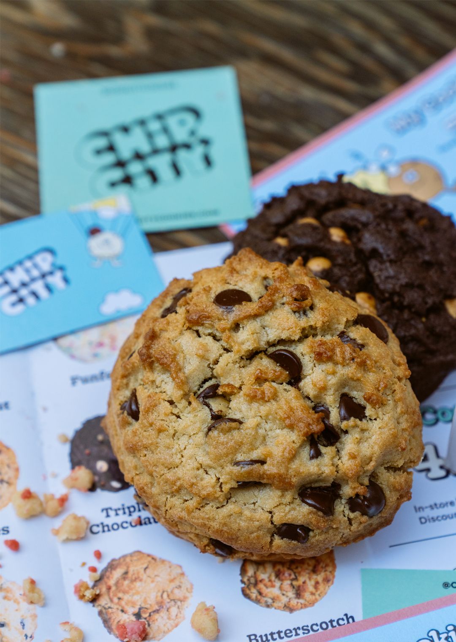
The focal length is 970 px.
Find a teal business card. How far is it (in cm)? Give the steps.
Pixel: (146, 145)
Edge pixels: (36, 132), (246, 157)
Span in the image = √((246 − 36)² + (157 − 132)²) = 211 px
Physical span ≈ 8.8 cm
Depth = focal length × physical span ÷ span in the image = 970 × 8.8 ÷ 211 = 40.5 cm
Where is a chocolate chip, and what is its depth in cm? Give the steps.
Pixel: (329, 428)
Edge pixels: (321, 403), (330, 445)
Span in the image = √((330 − 321)² + (445 − 403)²) = 43 px
Physical span ≈ 1.2 cm
Depth = focal length × physical span ÷ span in the image = 970 × 1.2 ÷ 43 = 27.1 cm
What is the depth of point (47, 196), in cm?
39.0
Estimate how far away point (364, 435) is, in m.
0.285
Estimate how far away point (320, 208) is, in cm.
33.6
